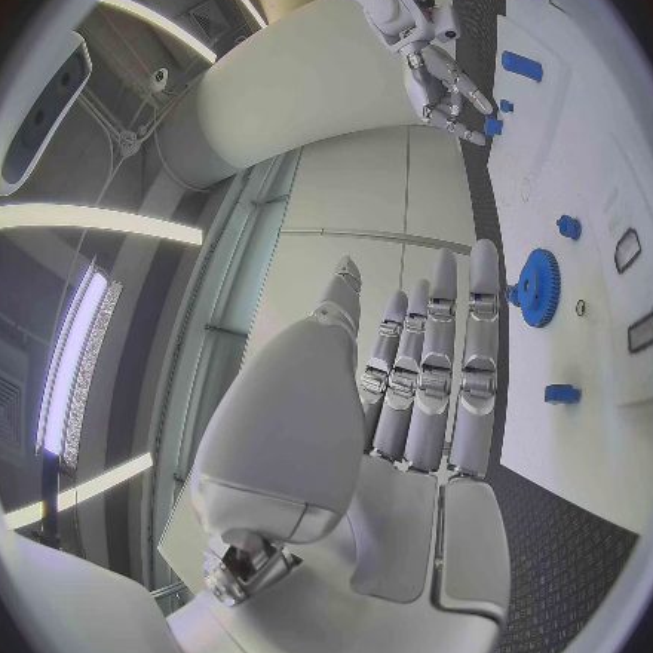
1. am i right that point (x=410, y=144) is further from camera than point (x=201, y=218)
Return a boolean.
false
2. What distance separates point (x=269, y=202) from the camera? Reply in plain English.
It's about 2.04m away.
3. distance camera point (x=417, y=153)
Reply in plain English.
Roughly 1.12m from the viewpoint.
4. Depth to point (x=217, y=161), please. Reply in plain English.
Estimated at 1.42m.
5. Find the distance between point (x=174, y=478) and the camera. Reply in plain English.
The camera is 1.57m from point (x=174, y=478).
6. Find the depth of point (x=432, y=221). Reply in plain English.
Depth: 0.99m.
